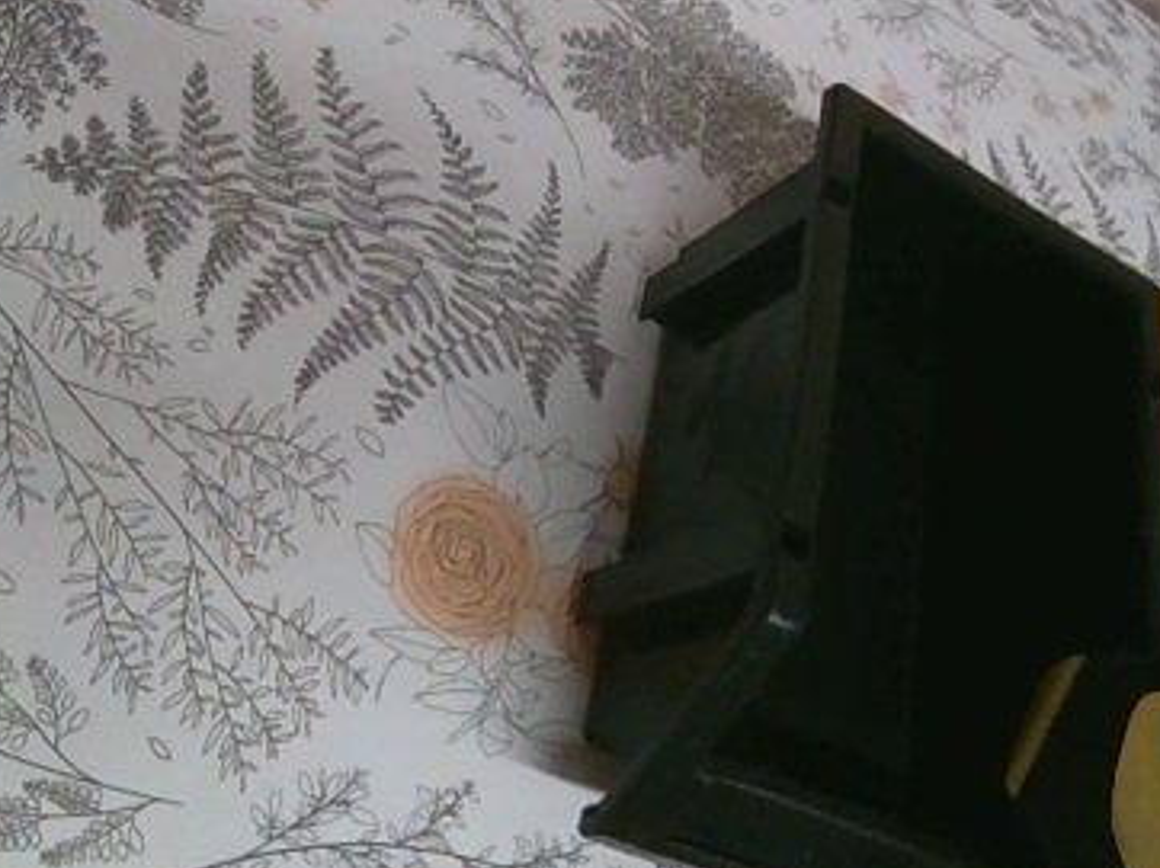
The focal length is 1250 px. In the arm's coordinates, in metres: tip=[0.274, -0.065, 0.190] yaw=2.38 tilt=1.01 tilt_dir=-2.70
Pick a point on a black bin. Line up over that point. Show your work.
Black bin: at (879, 494)
Going straight down, the gripper lands at: (29, 858)
Offset right in the image ≈ 0.227 m
Offset up in the image ≈ 0.101 m
Image right, in the arm's axes = (cos(yaw), sin(yaw)) = (cos(2.38), sin(2.38)) = (-0.724, 0.690)
Image up, in the arm's axes = (-sin(yaw), cos(yaw)) = (-0.690, -0.724)
Move = offset right * image right + offset up * image up = 0.227 * (-0.724, 0.690) + 0.101 * (-0.690, -0.724) = (-0.234, 0.084) m
Target = tip + move = (0.274, -0.065) + (-0.234, 0.084) = (0.040, 0.019) m
Distance to move = sqrt((-0.234)^2 + 0.084^2) = 0.249 m
Already lined up (within 0.02 m)? 0.249 >= 0.02, so no
